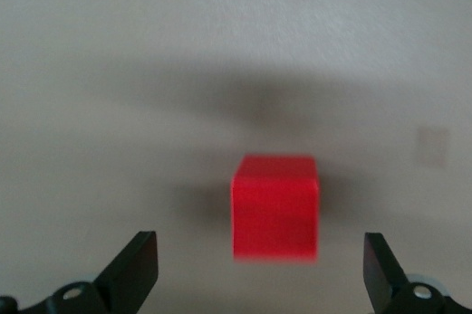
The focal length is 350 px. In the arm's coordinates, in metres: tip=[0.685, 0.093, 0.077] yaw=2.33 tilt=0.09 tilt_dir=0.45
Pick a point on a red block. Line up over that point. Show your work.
Red block: pixel (275, 206)
Spot straight below the gripper: (265, 217)
Offset right in the picture ≈ 0.006 m
Offset up in the picture ≈ 0.006 m
Picture right, in the arm's axes = (cos(yaw), sin(yaw)) = (cos(2.33), sin(2.33)) = (-0.688, 0.725)
Picture up, in the arm's axes = (-sin(yaw), cos(yaw)) = (-0.725, -0.688)
Move = offset right * picture right + offset up * picture up = 0.006 * (-0.688, 0.725) + 0.006 * (-0.725, -0.688) = (-0.008, 0.000) m
Goal = tip + move = (0.685, 0.093) + (-0.008, 0.000) = (0.677, 0.093) m
Distance to move = sqrt((-0.008)^2 + 0.000^2) = 0.008 m
Lined up before the move (within 0.02 m)? 0.008 < 0.02, so yes
